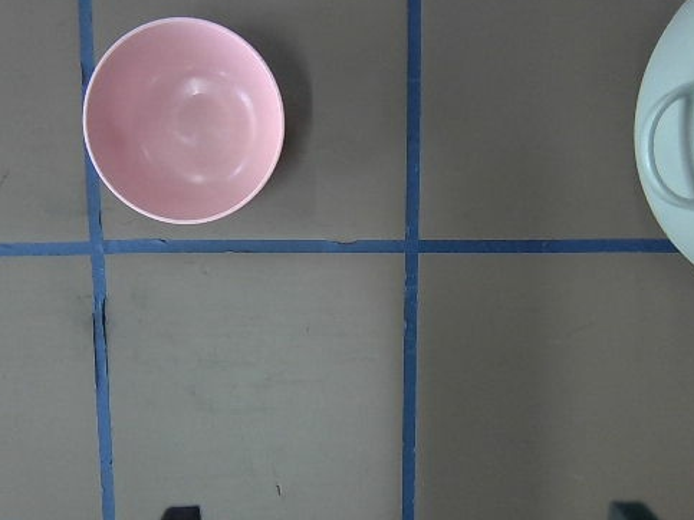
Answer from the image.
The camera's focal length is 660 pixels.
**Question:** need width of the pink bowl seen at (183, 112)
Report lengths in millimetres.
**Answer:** 133

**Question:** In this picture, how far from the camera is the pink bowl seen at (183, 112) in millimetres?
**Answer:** 483

